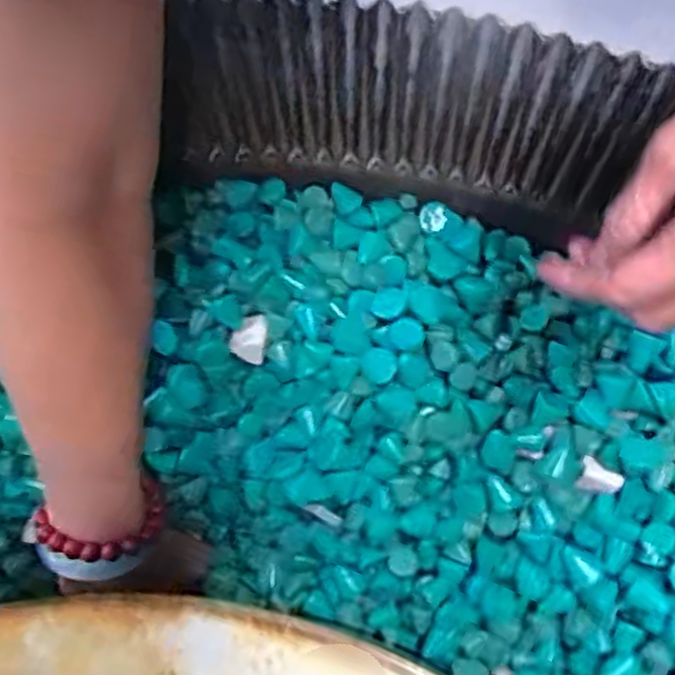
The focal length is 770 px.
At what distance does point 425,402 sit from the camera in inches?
16.93

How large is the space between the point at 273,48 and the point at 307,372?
0.570ft

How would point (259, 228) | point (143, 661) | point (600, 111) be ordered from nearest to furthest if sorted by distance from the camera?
point (143, 661), point (600, 111), point (259, 228)

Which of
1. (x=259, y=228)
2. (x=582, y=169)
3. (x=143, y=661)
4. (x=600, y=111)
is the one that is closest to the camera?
(x=143, y=661)

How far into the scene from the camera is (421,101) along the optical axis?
1.329 ft

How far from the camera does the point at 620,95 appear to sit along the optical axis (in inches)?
14.08

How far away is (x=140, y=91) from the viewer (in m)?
0.246

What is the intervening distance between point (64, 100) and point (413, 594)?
12.85 inches

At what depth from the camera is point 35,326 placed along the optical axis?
0.966 feet

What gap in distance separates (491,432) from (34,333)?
0.805 ft

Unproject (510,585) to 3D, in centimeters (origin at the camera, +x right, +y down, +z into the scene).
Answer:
(9.5, 13.7, 42.9)

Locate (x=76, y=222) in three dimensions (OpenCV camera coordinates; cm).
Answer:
(-8.9, -3.9, 26.1)

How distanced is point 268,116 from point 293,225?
0.210ft

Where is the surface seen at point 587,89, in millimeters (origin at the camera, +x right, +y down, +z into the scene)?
(116, -115, 363)

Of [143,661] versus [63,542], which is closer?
[143,661]

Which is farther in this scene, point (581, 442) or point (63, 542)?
point (581, 442)

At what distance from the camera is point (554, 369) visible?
43.4 cm

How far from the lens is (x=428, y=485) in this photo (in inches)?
17.11

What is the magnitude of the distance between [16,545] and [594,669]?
1.080ft

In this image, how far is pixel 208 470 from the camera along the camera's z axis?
1.449ft

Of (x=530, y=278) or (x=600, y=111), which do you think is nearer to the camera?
(x=600, y=111)

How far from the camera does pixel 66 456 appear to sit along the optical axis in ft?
1.120

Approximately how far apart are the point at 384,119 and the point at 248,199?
0.320ft
